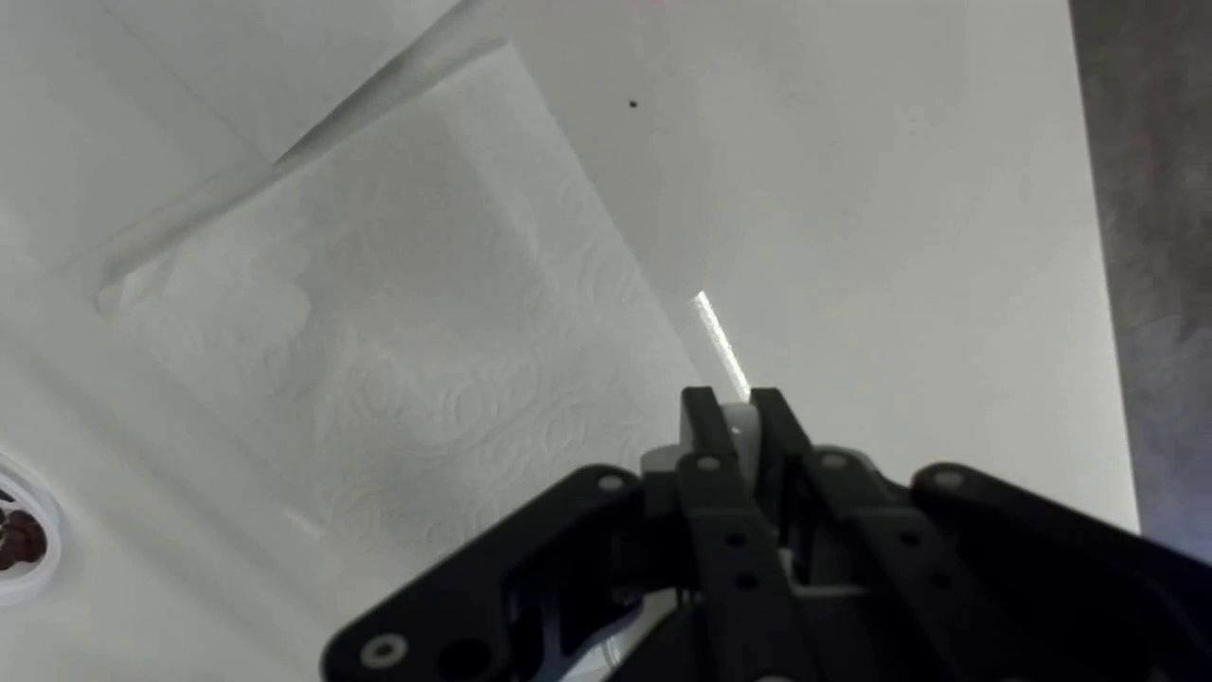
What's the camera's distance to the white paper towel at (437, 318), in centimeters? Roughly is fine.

26 cm

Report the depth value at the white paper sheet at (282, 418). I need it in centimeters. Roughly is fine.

28 cm

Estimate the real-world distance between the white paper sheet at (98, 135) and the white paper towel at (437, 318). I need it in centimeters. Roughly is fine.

12 cm

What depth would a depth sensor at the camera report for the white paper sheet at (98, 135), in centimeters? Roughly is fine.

22 cm

